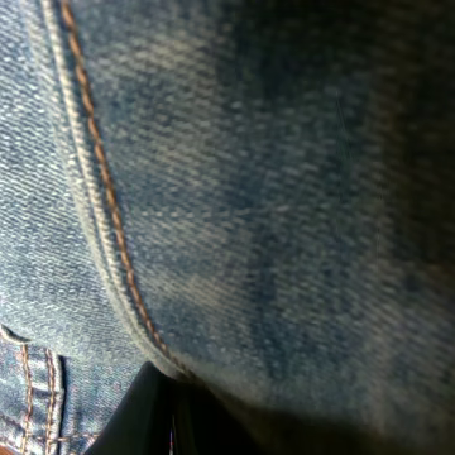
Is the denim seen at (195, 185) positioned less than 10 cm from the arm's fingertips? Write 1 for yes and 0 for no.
1
